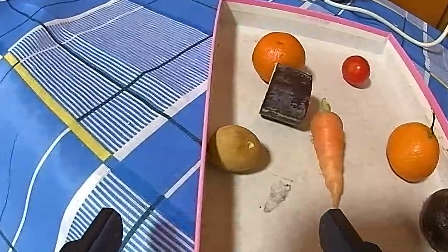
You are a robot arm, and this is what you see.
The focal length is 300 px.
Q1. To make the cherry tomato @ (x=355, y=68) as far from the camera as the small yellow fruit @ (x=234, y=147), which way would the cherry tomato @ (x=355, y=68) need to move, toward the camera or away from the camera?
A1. toward the camera

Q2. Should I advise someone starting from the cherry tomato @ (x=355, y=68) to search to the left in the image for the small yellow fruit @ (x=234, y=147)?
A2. yes

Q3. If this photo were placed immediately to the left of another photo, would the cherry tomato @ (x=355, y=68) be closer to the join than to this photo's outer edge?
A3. yes

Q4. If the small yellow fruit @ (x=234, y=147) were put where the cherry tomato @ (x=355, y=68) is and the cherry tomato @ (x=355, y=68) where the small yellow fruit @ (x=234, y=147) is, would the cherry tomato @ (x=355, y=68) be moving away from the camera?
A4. no

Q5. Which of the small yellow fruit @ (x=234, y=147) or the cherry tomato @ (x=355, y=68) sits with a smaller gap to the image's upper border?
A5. the cherry tomato

